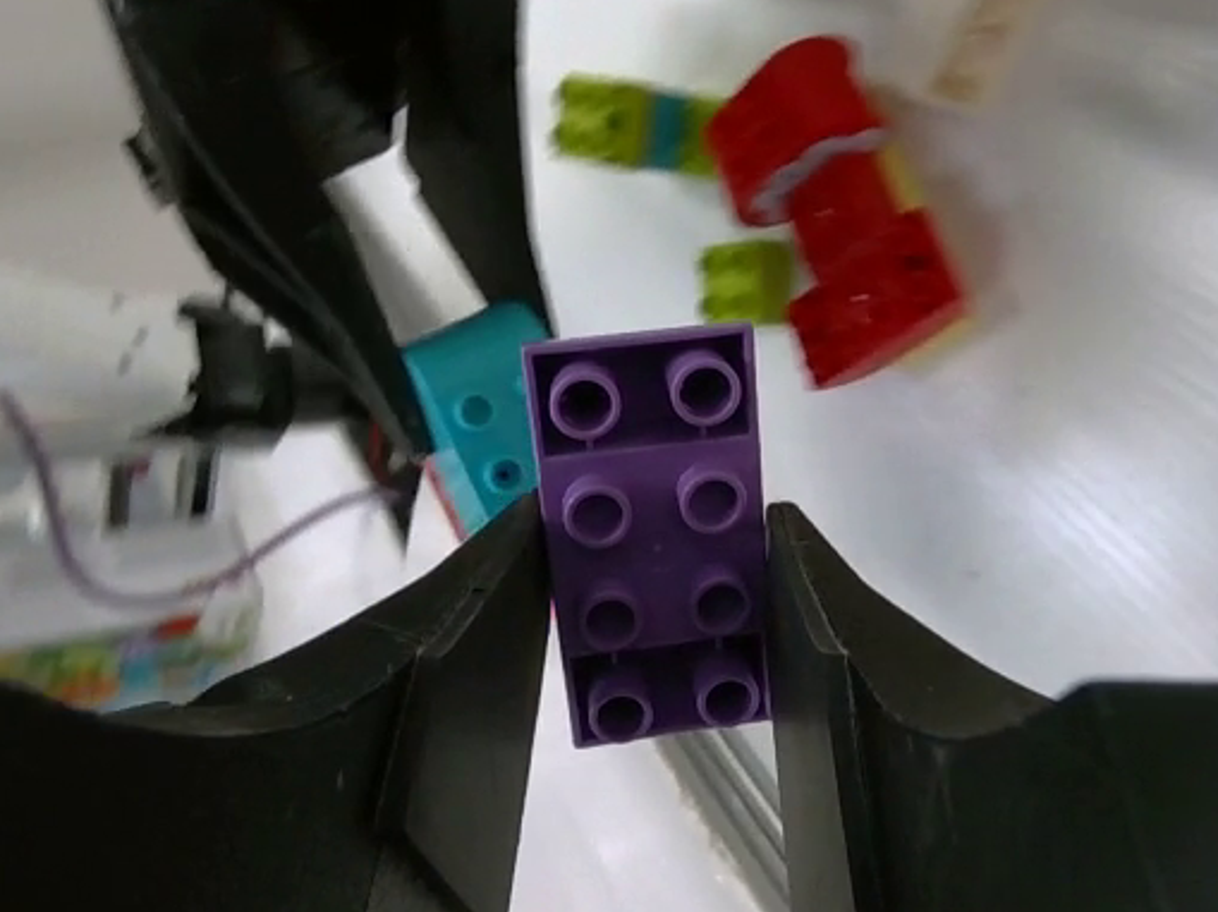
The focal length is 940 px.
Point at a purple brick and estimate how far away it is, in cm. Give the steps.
Position in the image: (644, 422)
Edges: (636, 336), (676, 729)
Size in the image = sqrt((676 - 636)^2 + (729 - 336)^2) = 395 px
Physical size ≈ 6.3 cm
Depth = focal length * physical size / size in the image = 940 * 6.3 / 395 = 15.0 cm
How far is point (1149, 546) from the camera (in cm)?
25.9
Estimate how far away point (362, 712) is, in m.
0.068
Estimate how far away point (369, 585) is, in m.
0.701
